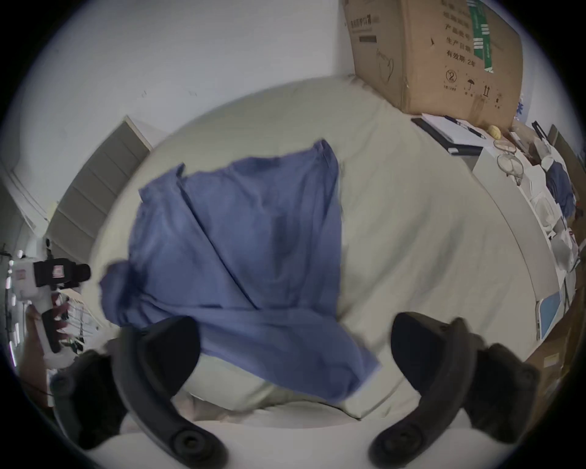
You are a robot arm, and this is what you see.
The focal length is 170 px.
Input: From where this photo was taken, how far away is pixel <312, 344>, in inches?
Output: The camera is 6.2 inches from pixel <312, 344>.
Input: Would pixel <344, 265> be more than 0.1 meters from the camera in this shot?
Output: Yep
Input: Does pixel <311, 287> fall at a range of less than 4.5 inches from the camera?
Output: Nope
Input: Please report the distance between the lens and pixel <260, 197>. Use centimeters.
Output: Somewhere near 26.5 centimeters.
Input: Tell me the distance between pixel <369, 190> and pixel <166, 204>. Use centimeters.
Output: It's about 42.5 centimeters.
